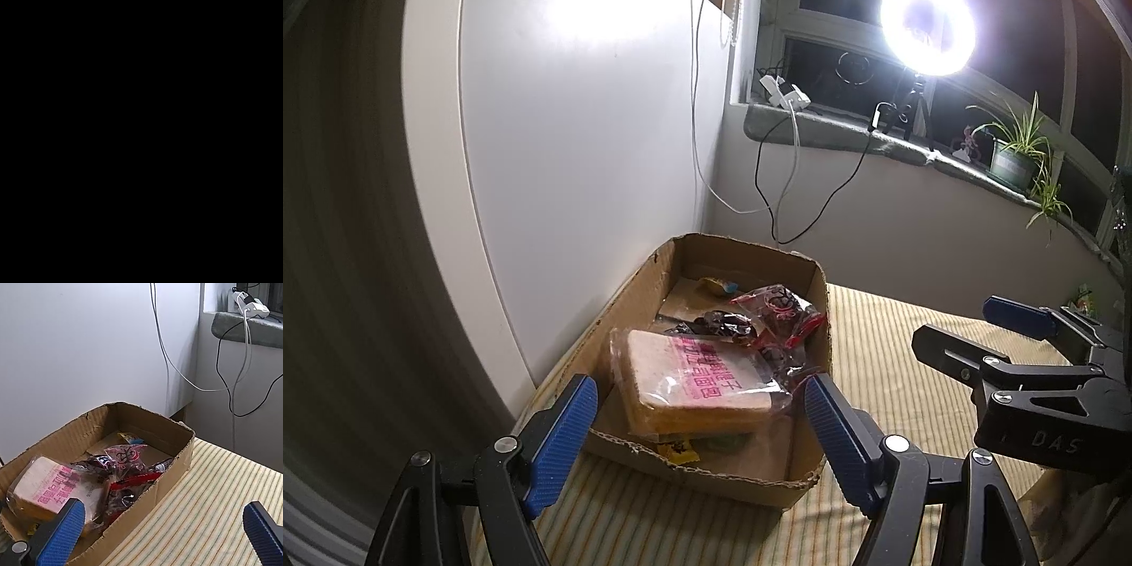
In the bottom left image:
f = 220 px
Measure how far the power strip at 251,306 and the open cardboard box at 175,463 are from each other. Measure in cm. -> 55.1 centimetres
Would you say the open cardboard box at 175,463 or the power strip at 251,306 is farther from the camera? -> The power strip
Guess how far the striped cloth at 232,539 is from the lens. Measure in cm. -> 22.0 centimetres
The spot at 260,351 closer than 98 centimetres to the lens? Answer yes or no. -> Yes
